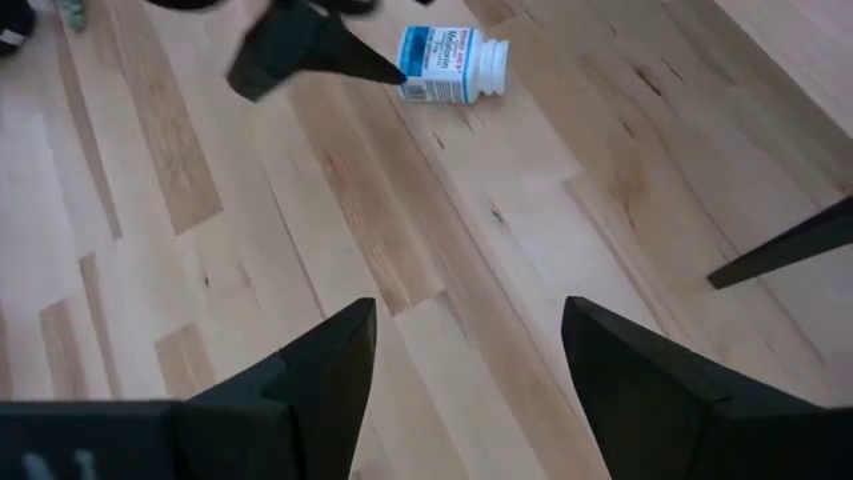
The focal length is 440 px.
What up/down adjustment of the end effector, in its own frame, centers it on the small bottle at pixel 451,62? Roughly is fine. 7 centimeters up.
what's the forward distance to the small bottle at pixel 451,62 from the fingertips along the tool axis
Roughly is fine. 25 centimeters.
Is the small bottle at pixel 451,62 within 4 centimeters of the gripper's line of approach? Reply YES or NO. NO.
